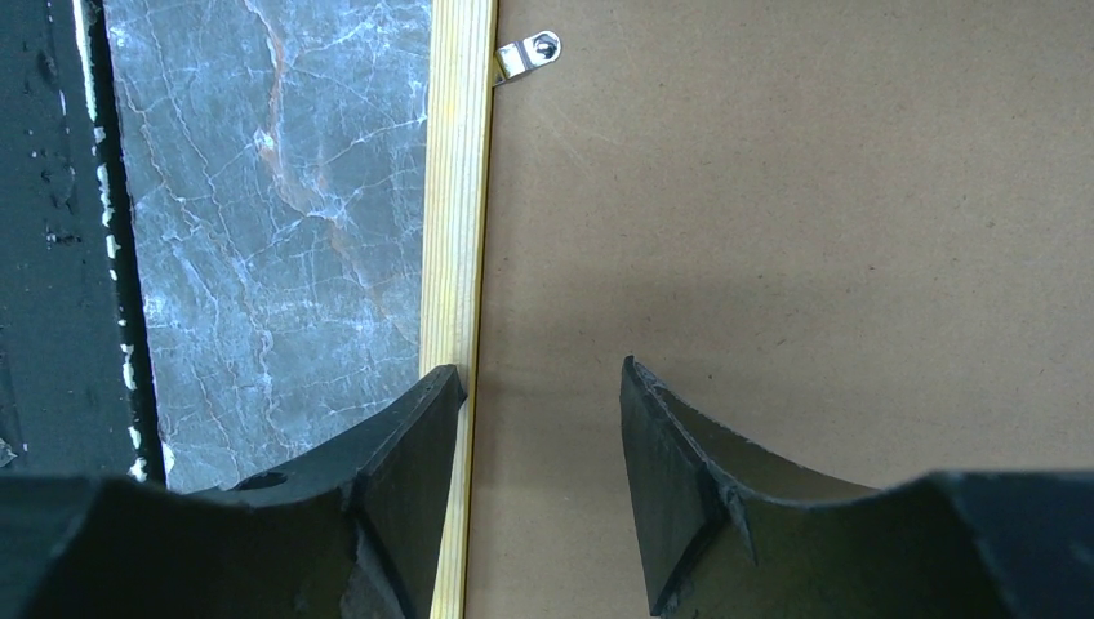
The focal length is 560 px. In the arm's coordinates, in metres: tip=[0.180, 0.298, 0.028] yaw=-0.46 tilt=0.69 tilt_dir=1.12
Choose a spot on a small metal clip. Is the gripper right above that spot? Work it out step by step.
Small metal clip: pixel (533, 52)
Going straight down, the gripper lands at: (539, 358)
Error right in the image ≈ -0.001 m
Error up in the image ≈ 0.084 m
Image right, in the arm's axes = (cos(yaw), sin(yaw)) = (cos(-0.46), sin(-0.46)) = (0.896, -0.444)
Image up, in the arm's axes = (-sin(yaw), cos(yaw)) = (0.444, 0.896)
Move = error right * image right + error up * image up = -0.001 * (0.896, -0.444) + 0.084 * (0.444, 0.896) = (0.036, 0.076) m
Target = tip + move = (0.180, 0.298) + (0.036, 0.076) = (0.216, 0.374) m
Length of the move = sqrt(0.036^2 + 0.076^2) = 0.084 m
Lined up (within 0.02 m)? 0.084 >= 0.02, so no
